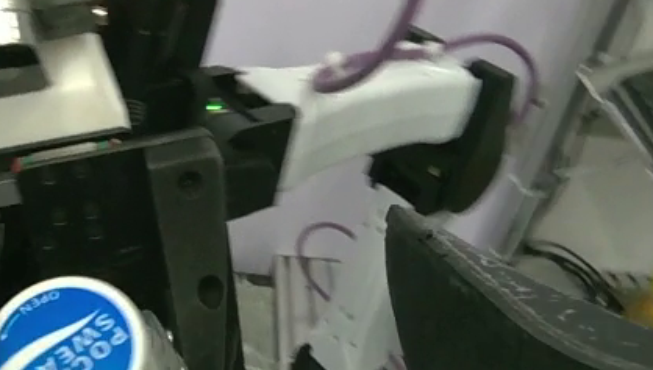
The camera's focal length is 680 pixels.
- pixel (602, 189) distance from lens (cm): 118.3
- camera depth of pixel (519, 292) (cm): 10.0
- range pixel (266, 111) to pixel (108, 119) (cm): 14.6
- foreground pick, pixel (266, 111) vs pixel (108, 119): pixel (108, 119)
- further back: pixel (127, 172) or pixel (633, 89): pixel (633, 89)
